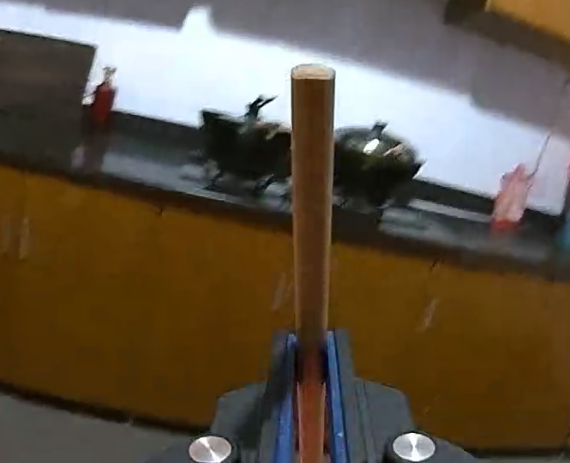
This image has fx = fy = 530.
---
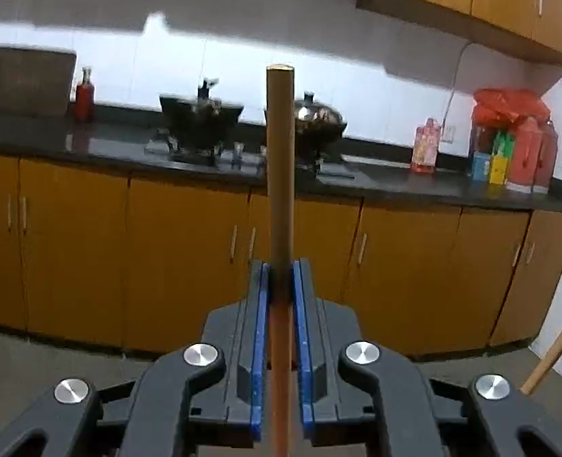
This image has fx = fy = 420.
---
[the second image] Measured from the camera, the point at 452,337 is 1.7 meters away.
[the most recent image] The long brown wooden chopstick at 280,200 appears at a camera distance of 0.1 meters.
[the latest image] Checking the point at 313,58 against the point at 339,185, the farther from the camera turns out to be the point at 313,58.
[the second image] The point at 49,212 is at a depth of 1.2 meters.
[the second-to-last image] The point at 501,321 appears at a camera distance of 1.5 meters.
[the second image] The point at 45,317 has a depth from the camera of 1.3 meters.
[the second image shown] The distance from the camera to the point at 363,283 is 1.5 meters.
